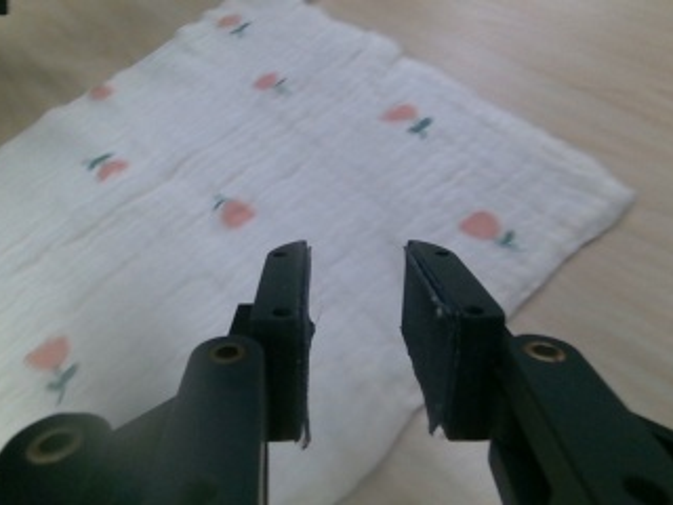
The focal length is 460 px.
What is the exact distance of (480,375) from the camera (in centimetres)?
7.6

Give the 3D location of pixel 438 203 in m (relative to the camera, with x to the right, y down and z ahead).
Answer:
(0.044, -0.021, 0.201)

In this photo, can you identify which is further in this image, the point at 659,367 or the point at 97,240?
the point at 97,240

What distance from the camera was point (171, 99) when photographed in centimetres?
26.5

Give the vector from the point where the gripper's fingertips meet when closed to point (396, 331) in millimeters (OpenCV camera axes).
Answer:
(18, 23, 59)

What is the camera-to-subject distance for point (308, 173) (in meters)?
0.219

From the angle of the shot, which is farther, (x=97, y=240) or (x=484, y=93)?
(x=484, y=93)

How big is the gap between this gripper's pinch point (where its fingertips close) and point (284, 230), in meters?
0.096

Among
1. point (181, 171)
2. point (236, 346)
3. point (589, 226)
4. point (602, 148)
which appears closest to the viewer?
point (236, 346)

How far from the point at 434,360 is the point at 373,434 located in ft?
0.267

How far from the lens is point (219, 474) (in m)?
0.049

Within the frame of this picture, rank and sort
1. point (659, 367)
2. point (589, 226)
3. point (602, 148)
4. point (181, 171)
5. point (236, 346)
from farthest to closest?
point (181, 171)
point (602, 148)
point (589, 226)
point (659, 367)
point (236, 346)

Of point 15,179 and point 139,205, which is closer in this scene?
point 139,205

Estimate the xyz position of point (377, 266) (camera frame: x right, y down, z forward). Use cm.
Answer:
(1.6, 0.6, 18.8)

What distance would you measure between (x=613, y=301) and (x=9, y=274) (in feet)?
0.847

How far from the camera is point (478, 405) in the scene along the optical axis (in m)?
0.078

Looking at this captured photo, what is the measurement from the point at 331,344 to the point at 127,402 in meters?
0.080

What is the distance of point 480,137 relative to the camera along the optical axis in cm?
21.8

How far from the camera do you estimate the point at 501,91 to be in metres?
0.233

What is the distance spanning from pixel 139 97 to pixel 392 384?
0.225 metres

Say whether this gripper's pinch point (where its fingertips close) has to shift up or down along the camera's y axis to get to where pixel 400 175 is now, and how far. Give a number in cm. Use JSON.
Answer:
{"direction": "up", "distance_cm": 4.2}

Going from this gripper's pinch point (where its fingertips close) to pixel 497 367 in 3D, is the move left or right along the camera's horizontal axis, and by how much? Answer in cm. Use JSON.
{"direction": "right", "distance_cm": 2.2}

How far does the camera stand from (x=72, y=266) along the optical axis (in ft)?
0.680

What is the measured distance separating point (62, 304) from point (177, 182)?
7.8 centimetres

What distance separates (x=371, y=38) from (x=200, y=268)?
0.565 ft

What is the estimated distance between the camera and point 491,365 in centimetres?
7.6

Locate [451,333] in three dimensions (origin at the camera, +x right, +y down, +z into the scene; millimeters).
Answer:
(19, 13, 76)
